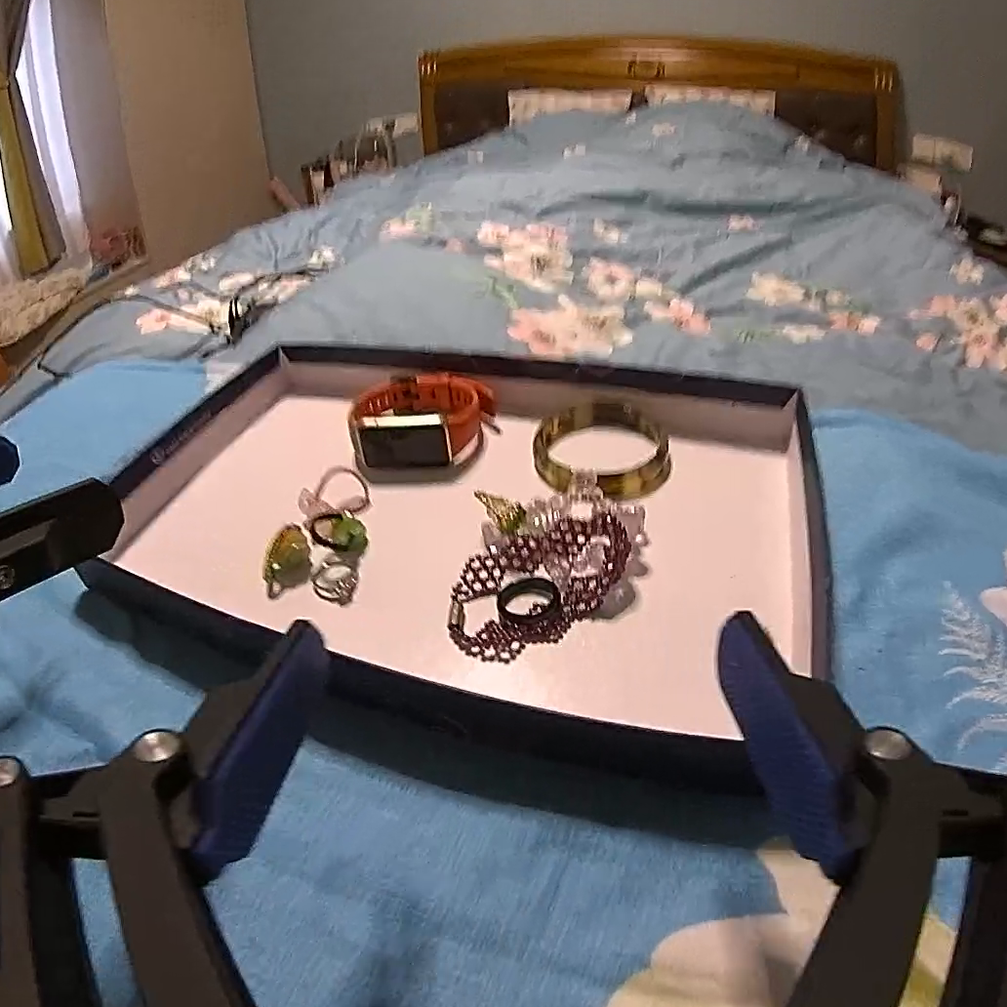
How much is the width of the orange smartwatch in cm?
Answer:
~6.7 centimeters
